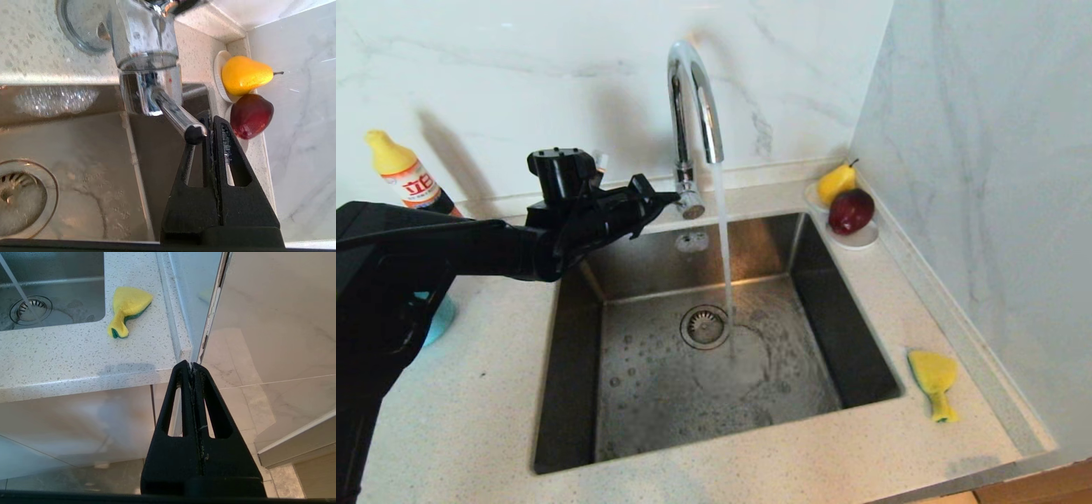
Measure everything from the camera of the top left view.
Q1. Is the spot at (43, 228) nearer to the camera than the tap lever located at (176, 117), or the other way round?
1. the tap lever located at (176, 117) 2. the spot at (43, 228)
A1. 1.

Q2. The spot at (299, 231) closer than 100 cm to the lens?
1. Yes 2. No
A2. 1.

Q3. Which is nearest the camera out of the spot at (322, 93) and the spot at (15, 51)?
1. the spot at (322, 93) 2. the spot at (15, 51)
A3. 2.

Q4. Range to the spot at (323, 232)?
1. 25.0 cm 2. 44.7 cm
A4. 2.

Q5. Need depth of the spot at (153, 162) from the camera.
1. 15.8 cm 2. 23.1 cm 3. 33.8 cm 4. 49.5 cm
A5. 4.

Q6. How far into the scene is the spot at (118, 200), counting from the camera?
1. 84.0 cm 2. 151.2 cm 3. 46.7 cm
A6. 3.

